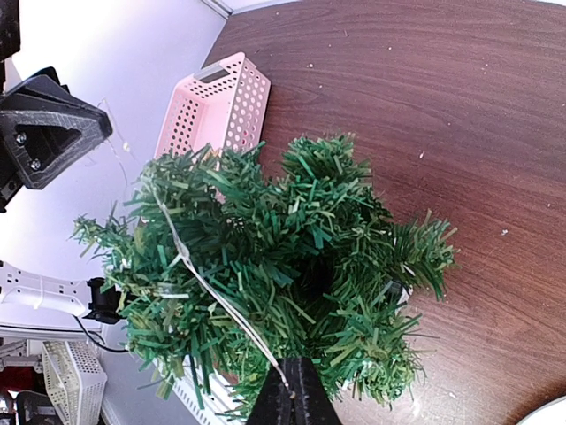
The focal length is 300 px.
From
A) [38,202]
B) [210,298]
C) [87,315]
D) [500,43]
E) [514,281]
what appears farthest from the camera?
[38,202]

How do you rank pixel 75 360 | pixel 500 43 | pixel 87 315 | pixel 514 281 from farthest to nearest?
pixel 75 360
pixel 87 315
pixel 500 43
pixel 514 281

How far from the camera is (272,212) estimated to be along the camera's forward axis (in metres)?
0.13

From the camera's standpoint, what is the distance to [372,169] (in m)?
0.36

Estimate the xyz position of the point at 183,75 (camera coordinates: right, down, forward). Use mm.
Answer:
(-277, -360, 716)

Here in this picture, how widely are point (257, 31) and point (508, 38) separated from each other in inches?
19.64

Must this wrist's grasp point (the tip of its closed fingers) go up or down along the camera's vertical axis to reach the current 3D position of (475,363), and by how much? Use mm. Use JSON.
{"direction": "down", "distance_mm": 103}

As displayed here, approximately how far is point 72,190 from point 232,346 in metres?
0.71

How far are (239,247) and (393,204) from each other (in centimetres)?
26.1

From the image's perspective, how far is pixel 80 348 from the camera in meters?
0.68

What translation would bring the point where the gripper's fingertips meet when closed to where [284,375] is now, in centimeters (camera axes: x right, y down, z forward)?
(-0.2, -0.7, -1.4)

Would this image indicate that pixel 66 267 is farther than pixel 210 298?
Yes

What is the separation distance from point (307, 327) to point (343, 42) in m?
0.46

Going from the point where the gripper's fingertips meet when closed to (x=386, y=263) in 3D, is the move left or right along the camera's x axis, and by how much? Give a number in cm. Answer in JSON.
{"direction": "right", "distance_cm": 4.4}

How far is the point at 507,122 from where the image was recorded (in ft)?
0.88

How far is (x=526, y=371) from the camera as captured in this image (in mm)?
204

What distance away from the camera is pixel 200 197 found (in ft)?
0.41

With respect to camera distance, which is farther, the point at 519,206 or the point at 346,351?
the point at 519,206

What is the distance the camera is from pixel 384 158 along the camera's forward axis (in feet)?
1.16

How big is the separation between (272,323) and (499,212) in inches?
10.85

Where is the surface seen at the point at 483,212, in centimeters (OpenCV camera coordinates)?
(20.7, 0.3, 27.1)

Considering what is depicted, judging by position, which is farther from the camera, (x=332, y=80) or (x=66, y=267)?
(x=66, y=267)

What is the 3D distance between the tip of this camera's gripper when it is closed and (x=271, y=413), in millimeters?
32

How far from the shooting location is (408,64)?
0.36 metres

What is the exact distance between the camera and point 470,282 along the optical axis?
0.27 metres

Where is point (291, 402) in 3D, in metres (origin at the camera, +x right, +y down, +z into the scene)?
(0.001, 0.049, 0.067)

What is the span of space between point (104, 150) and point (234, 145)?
425 mm
